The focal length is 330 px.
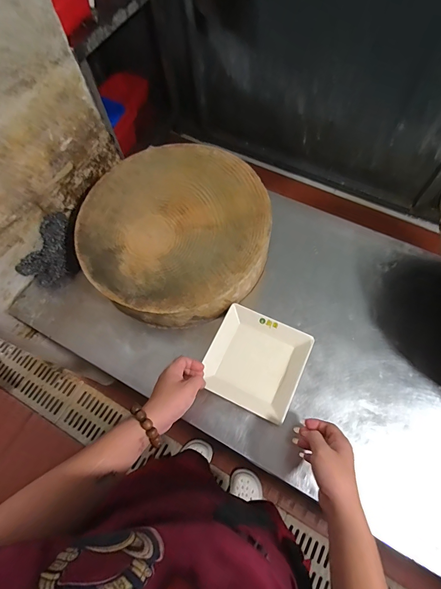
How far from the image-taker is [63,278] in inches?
30.73

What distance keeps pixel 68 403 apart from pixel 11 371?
0.348 meters

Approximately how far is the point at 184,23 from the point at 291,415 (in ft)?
5.717

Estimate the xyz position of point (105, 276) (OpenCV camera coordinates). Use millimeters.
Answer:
(-230, -37, 653)

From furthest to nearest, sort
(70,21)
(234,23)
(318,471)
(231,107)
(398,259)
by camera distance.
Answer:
(231,107) → (234,23) → (70,21) → (398,259) → (318,471)

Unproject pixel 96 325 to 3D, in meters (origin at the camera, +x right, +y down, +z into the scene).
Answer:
(-0.286, 0.072, 0.752)

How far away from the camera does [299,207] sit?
85.1 centimetres

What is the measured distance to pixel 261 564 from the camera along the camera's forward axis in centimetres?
31.9

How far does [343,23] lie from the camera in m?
1.262

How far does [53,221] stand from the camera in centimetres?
75.5

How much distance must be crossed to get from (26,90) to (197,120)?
1.517 metres

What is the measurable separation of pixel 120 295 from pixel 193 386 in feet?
0.776

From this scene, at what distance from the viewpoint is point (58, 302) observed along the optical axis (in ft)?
2.554

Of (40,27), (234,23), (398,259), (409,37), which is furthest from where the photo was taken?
(234,23)

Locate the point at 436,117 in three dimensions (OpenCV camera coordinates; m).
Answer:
(0.905, -0.739, 1.364)

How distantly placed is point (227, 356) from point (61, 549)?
455mm

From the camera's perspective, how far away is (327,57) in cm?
138.1

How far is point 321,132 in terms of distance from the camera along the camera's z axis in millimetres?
1690

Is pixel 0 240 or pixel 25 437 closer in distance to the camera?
pixel 0 240

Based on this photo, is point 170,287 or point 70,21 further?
point 70,21

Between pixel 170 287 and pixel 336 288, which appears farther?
pixel 336 288

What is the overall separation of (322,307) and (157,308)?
36.2 centimetres

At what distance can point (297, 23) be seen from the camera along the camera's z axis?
1.309m
